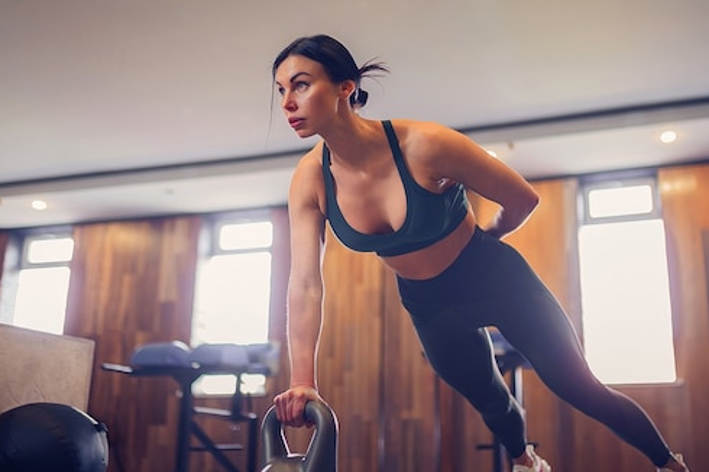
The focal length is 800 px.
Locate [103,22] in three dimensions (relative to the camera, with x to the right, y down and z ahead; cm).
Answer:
(-135, -115, 438)

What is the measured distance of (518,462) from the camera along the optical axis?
2317mm

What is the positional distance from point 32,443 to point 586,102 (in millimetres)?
4070

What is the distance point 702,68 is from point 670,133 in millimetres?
672

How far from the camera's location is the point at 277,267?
6.87m

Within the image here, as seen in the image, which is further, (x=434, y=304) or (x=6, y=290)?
(x=6, y=290)

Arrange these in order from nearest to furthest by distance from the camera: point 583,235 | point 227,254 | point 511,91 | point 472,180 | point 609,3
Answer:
point 472,180 → point 609,3 → point 511,91 → point 583,235 → point 227,254

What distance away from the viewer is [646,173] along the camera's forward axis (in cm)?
605

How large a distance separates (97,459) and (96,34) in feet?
9.05

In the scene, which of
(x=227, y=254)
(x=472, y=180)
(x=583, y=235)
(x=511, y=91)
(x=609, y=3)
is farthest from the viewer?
(x=227, y=254)

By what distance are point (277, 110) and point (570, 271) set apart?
2.47 meters

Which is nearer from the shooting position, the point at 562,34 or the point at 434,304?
the point at 434,304

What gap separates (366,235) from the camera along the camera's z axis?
5.90 feet

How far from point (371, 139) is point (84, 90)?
391cm

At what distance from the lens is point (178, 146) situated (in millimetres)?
6141

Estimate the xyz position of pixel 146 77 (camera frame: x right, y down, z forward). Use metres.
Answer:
(-1.28, -0.98, 5.02)

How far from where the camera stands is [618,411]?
76.9 inches

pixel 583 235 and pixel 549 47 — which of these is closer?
pixel 549 47

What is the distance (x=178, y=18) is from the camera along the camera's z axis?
14.2ft

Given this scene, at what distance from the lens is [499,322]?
77.1 inches

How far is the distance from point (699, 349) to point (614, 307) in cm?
66

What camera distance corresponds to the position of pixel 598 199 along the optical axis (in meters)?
6.20

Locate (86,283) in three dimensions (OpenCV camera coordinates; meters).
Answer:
(-2.45, 0.43, 7.45)
